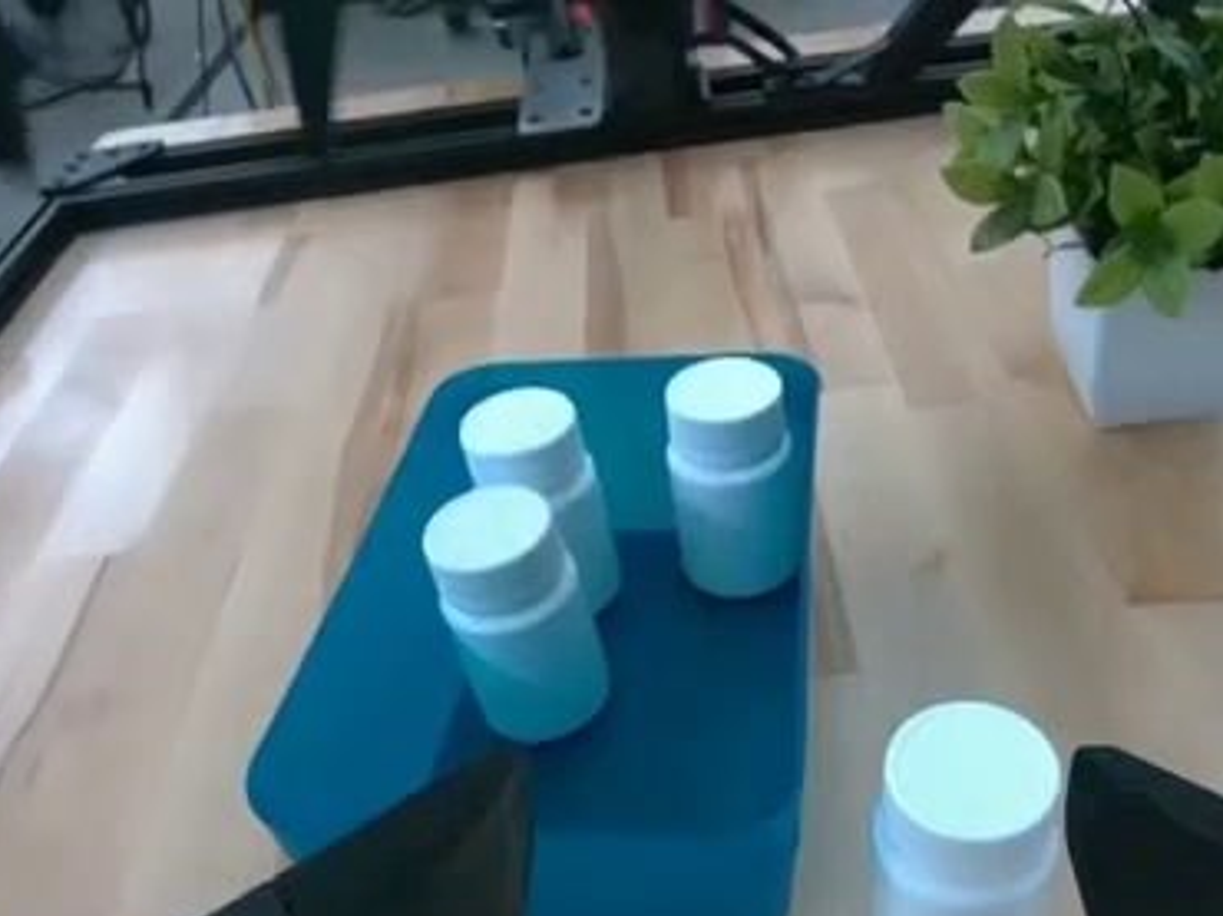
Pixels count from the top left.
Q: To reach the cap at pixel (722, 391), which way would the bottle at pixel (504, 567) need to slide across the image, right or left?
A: right
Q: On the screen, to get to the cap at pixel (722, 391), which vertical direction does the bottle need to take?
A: up
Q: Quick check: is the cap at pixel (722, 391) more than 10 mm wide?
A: yes
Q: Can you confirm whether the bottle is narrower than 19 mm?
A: no
